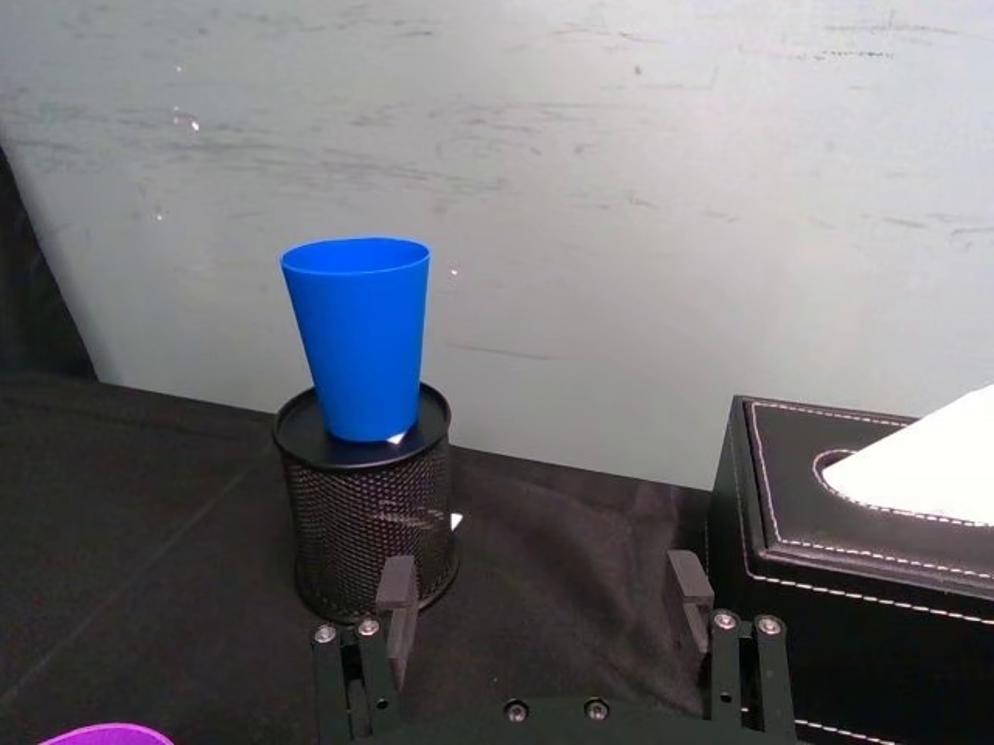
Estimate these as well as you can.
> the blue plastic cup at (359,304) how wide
5 cm.
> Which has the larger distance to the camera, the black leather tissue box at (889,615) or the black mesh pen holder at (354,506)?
The black mesh pen holder.
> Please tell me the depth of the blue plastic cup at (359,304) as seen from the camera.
24 cm.
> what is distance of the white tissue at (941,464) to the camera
24 cm.
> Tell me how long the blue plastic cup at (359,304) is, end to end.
9 cm.
